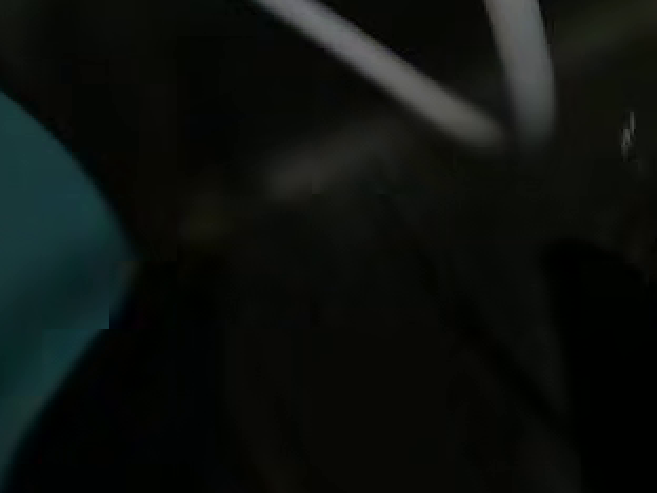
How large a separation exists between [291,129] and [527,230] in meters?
0.125

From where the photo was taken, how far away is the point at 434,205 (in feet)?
1.367

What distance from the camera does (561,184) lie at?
43.1 cm

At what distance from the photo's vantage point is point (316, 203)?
41.4cm

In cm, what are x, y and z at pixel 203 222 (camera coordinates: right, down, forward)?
(-5.8, -1.2, 38.9)

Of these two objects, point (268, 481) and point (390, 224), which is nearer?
point (268, 481)

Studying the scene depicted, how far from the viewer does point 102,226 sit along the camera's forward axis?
0.429 ft

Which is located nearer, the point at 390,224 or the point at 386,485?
the point at 386,485

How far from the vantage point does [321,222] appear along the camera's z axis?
408 millimetres

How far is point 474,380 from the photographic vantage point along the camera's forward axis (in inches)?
14.03

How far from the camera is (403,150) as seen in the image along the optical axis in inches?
16.86

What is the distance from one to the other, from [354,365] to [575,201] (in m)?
0.150

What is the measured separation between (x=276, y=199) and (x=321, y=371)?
0.092 metres

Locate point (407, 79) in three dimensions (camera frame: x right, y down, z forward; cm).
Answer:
(2.3, -5.0, 25.1)

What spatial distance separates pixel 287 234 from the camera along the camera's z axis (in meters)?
0.404

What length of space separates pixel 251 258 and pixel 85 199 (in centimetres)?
26.5

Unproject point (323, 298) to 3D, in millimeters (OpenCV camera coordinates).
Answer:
(-3, 22, 384)

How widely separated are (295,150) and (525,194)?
11.7cm

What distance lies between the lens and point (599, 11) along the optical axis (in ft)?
1.483

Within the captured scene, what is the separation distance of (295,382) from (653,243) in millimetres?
192
